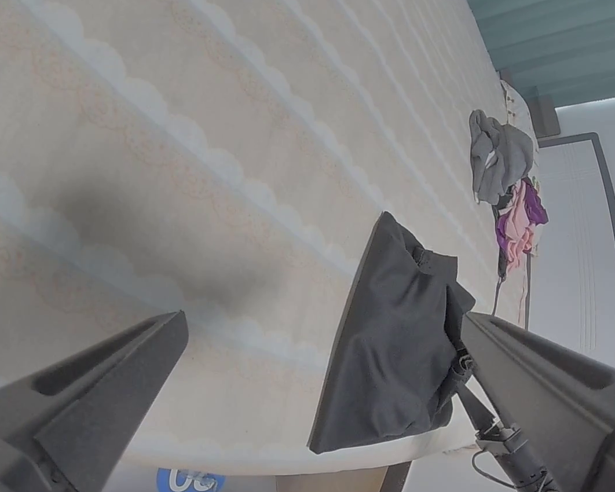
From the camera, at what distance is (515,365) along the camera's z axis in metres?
0.07

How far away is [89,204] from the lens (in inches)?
4.62

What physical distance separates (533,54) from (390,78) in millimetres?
1654

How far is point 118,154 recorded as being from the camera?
12.4 cm

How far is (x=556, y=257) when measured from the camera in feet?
3.54

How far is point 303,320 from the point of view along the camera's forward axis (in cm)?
21.5

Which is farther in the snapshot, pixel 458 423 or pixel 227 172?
pixel 458 423

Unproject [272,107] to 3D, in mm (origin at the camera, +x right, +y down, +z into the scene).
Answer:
(-25, -92, 188)

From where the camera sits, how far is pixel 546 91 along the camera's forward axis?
132.6cm

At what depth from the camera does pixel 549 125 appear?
1.29 m

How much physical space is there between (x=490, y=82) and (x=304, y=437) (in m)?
1.20

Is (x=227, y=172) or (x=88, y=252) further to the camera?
(x=227, y=172)

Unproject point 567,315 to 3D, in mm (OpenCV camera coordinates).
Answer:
(1016, 334, 966)

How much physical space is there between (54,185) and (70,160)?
1.3 cm

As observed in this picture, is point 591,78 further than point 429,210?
Yes

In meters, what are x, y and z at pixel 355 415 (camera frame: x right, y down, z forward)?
(0.037, 0.143, 0.240)

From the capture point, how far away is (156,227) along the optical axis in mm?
141

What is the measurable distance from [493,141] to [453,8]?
42.9 centimetres

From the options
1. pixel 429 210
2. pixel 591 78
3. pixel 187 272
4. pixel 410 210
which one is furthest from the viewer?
pixel 591 78

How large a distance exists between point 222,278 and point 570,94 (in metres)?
2.14

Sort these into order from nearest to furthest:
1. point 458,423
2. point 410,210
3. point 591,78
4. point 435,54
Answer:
1. point 410,210
2. point 435,54
3. point 458,423
4. point 591,78

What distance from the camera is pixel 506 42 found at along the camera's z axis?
3.871ft

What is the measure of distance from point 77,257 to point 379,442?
30.5cm
